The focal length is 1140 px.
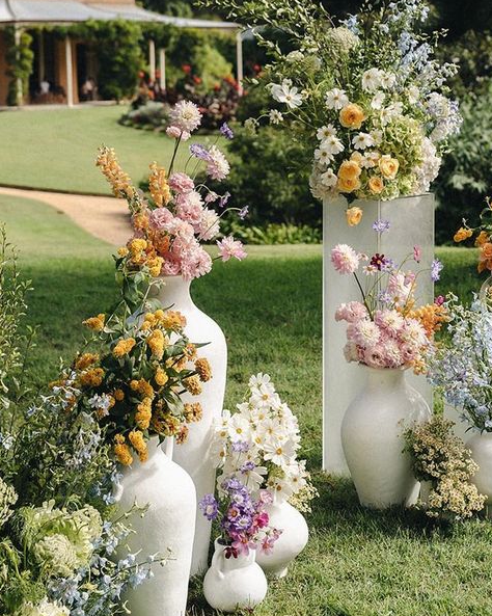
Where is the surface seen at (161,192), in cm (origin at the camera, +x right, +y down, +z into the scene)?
(-26, -35, 352)

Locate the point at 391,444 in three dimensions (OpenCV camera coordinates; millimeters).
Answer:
(533, 497, 4192)

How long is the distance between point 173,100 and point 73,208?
8.75 metres

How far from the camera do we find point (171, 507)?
328 centimetres

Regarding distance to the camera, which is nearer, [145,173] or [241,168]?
[241,168]

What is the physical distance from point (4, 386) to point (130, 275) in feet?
1.62

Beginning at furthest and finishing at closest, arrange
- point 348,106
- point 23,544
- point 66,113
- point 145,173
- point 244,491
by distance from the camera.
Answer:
point 66,113, point 145,173, point 348,106, point 244,491, point 23,544

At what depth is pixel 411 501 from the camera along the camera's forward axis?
439 cm

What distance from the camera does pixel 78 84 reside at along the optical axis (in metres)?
29.5

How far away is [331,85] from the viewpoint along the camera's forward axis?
14.7ft

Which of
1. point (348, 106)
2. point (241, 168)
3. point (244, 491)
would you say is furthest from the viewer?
point (241, 168)

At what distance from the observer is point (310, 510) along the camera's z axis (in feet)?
14.2

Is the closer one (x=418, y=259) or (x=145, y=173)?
(x=418, y=259)

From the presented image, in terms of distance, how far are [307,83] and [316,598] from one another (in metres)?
2.03

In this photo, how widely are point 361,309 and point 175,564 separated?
4.30 feet

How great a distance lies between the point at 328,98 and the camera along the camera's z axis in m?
4.30

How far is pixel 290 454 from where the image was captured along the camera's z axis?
12.2 ft

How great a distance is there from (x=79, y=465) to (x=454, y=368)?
163 centimetres

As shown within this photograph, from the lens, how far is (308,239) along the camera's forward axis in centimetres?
1353

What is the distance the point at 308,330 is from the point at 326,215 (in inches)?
110

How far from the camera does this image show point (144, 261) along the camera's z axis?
3.43 meters

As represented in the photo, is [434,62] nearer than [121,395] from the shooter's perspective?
No

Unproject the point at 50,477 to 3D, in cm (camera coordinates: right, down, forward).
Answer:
(-53, 46, 314)
